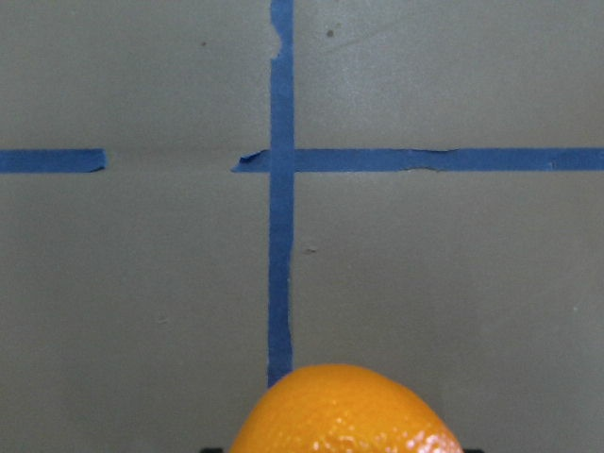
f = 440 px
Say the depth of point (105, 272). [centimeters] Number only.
17.3
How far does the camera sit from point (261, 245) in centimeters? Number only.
17.6
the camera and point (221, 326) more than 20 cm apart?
No.
